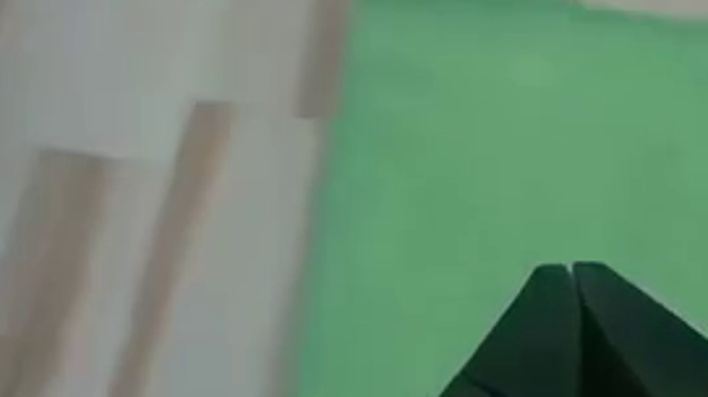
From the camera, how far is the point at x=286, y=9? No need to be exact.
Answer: About 32 centimeters
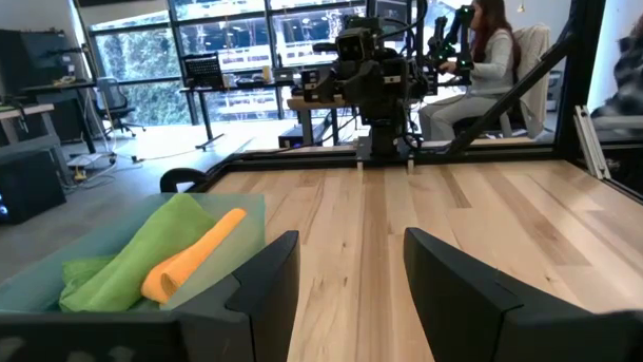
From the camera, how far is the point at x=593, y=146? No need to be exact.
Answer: About 63 centimeters
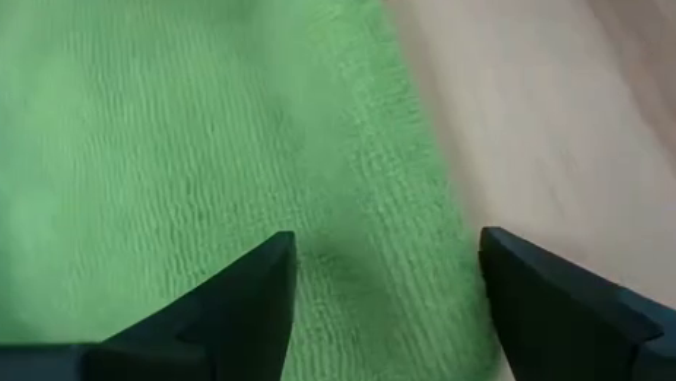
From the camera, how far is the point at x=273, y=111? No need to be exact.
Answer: About 13 centimeters
